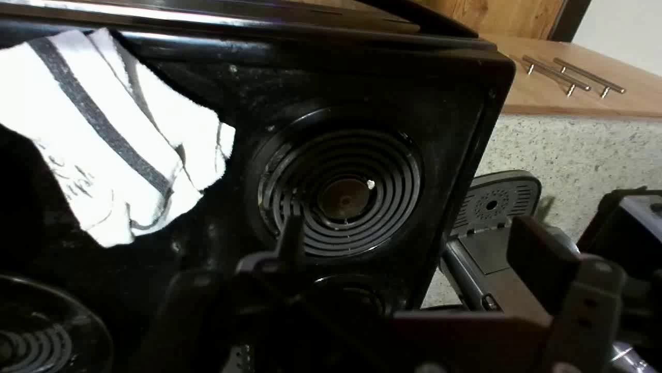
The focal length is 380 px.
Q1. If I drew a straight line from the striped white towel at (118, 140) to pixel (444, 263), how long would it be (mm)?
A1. About 510 mm.

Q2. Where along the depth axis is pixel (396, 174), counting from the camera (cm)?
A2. 46.0 cm, roughly.

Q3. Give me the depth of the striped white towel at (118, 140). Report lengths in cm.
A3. The striped white towel at (118, 140) sits about 29.3 cm away.

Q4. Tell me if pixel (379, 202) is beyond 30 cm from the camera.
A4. yes

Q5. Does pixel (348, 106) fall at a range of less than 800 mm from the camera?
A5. yes

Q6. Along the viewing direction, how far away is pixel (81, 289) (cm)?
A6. 45.6 cm from the camera.

